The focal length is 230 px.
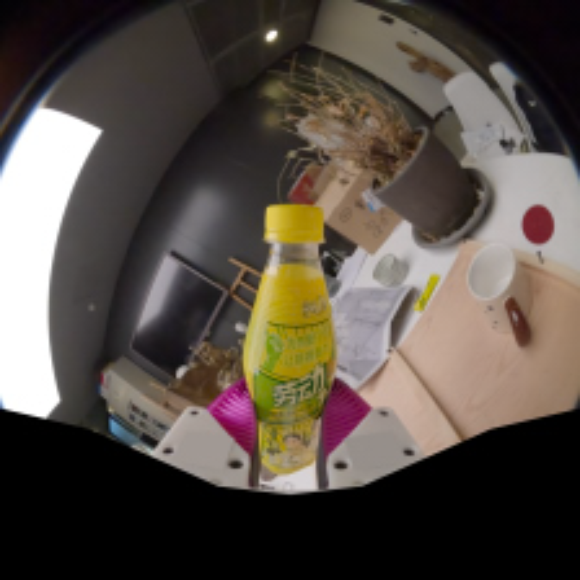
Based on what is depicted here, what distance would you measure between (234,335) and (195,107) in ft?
9.226

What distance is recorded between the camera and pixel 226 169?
224.8cm

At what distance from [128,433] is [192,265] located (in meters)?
4.550

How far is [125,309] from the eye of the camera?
8.339ft

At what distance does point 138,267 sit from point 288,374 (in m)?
3.060

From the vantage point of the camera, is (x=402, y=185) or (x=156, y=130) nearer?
(x=402, y=185)

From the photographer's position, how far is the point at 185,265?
237.2cm

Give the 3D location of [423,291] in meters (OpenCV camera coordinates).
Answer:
(0.289, 0.004, 0.432)

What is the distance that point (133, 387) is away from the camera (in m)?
2.371

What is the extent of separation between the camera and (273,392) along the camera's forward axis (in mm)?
109

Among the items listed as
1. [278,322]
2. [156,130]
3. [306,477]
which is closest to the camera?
[278,322]

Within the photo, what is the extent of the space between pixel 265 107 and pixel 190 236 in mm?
1861

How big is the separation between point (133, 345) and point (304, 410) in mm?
3400

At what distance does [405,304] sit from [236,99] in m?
3.055

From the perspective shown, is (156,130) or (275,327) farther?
(156,130)

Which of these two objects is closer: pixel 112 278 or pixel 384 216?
pixel 384 216

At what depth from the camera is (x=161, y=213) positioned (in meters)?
2.313

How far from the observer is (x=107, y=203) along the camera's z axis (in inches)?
59.33

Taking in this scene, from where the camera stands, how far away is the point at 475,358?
0.777 feet

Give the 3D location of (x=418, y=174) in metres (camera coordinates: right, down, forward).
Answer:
(0.237, -0.212, 0.330)

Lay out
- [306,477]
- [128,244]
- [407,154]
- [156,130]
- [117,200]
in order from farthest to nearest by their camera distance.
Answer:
[128,244] → [117,200] → [156,130] → [306,477] → [407,154]

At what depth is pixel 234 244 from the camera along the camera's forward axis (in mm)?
2433

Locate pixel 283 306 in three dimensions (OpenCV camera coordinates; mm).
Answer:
(-3, 8, 104)
